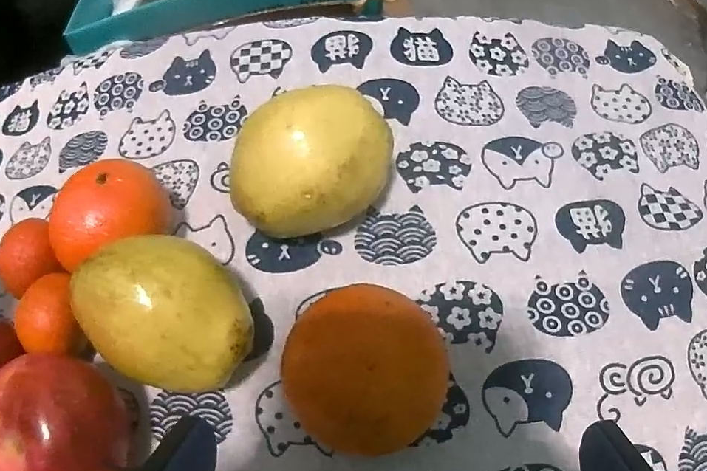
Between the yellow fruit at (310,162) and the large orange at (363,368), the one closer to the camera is the large orange.
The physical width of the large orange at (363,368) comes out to 0.060 m.
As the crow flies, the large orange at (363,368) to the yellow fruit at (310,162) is 0.089 m.
